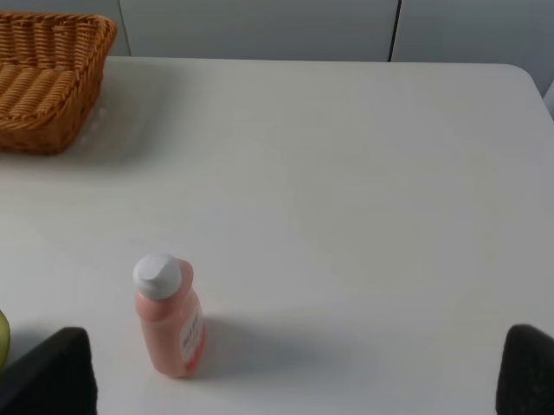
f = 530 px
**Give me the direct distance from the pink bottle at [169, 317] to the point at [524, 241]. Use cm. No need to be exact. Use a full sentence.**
As the crow flies, the pink bottle at [169, 317] to the point at [524, 241] is 33 cm.

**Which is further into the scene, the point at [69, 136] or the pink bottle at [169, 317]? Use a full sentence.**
When the point at [69, 136] and the pink bottle at [169, 317] are compared by camera distance, the farther is the point at [69, 136].

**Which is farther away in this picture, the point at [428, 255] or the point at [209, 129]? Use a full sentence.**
Looking at the point at [428, 255] and the point at [209, 129], the one further back is the point at [209, 129].

